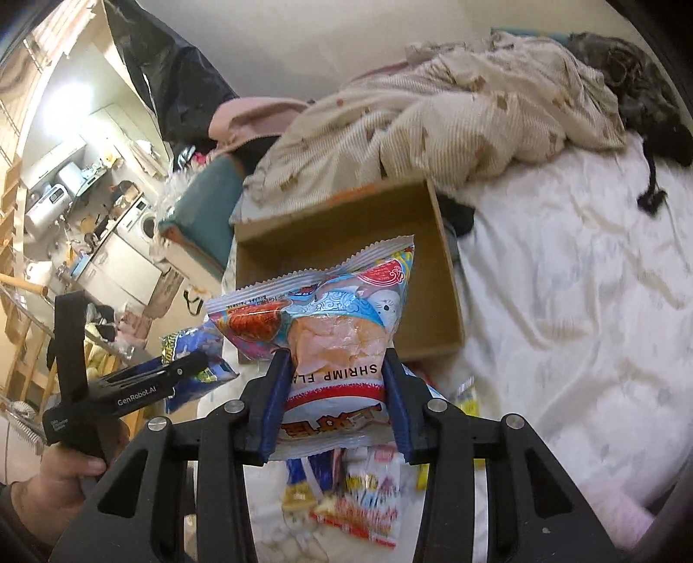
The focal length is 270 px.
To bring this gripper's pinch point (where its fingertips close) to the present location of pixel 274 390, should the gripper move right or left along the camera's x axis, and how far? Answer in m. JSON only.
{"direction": "left", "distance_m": 0.022}

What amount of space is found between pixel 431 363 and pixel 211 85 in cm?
125.9

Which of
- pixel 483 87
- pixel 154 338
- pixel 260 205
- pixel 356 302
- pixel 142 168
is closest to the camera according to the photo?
pixel 356 302

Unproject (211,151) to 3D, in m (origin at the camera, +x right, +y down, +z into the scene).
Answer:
(-0.511, -0.561, 0.905)

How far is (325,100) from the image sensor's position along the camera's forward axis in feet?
2.046

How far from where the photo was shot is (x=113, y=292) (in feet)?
6.129

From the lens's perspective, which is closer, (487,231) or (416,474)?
(416,474)

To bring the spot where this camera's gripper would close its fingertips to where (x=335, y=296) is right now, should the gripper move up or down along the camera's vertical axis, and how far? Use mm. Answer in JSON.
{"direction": "up", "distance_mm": 33}

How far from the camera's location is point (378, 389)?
9.8 centimetres

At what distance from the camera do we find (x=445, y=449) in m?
0.057

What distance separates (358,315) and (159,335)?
88.46 inches

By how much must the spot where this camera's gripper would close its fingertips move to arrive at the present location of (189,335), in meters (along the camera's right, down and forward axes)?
(-0.149, 0.011, 0.109)

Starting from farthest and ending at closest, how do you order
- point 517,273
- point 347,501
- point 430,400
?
1. point 517,273
2. point 347,501
3. point 430,400

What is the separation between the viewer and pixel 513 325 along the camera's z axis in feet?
0.873

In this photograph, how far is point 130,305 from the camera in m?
1.934

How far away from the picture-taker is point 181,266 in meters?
0.993

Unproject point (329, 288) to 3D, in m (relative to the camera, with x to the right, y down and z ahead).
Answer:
(-0.003, 0.000, 0.119)

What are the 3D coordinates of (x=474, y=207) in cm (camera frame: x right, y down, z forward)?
(23.1, -13.4, 38.6)

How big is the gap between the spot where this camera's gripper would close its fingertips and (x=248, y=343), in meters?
0.047

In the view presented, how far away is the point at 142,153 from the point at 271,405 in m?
3.471

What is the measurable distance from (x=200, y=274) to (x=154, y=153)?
2.655 meters

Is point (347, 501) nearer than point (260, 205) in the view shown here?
Yes

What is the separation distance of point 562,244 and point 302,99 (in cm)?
160.7

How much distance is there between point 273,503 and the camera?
0.261 m

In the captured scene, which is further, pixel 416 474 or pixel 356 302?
pixel 416 474

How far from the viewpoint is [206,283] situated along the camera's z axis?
3.575 ft

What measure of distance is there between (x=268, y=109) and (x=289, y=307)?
1.130 m
